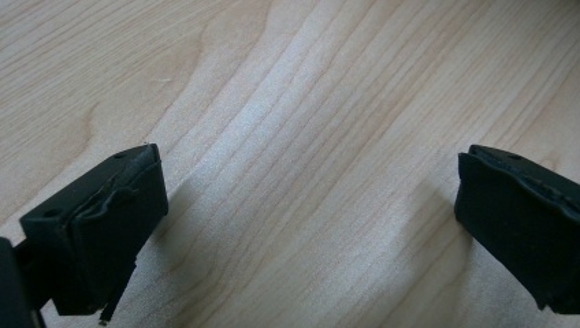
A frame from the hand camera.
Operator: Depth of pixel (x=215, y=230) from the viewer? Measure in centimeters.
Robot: The camera sees pixel (x=215, y=230) at a depth of 9.3 centimeters.
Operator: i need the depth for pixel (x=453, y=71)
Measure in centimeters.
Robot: Looking through the camera, pixel (x=453, y=71) is about 11.5 centimeters away.
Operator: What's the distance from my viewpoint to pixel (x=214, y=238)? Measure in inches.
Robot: Relative to the camera, pixel (x=214, y=238) sits at a depth of 3.6 inches.
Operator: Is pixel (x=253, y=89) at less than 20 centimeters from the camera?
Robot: Yes
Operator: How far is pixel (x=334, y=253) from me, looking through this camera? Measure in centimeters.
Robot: The depth of pixel (x=334, y=253) is 9.0 centimeters.
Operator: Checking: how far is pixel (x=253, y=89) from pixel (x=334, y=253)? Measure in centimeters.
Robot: The straight-line distance between pixel (x=253, y=89) and pixel (x=334, y=253) is 6.5 centimeters.
